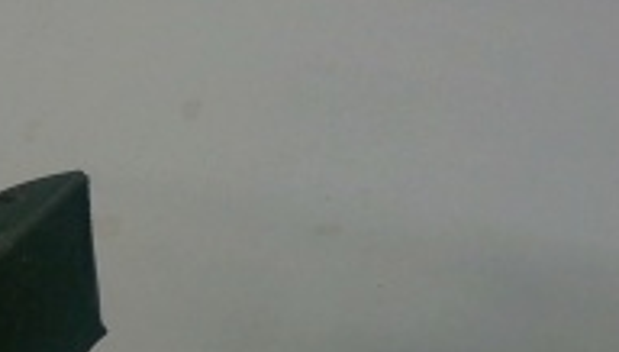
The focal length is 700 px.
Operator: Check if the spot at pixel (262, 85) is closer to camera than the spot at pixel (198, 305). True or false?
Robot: False
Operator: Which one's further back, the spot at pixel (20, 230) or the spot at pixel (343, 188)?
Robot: The spot at pixel (343, 188) is deeper.
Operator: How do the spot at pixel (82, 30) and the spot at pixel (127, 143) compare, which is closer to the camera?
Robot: Looks like the spot at pixel (127, 143).
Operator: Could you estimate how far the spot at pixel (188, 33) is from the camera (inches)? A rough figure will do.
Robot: 9 inches.
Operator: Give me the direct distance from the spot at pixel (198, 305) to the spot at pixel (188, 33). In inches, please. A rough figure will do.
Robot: That's roughly 4 inches.
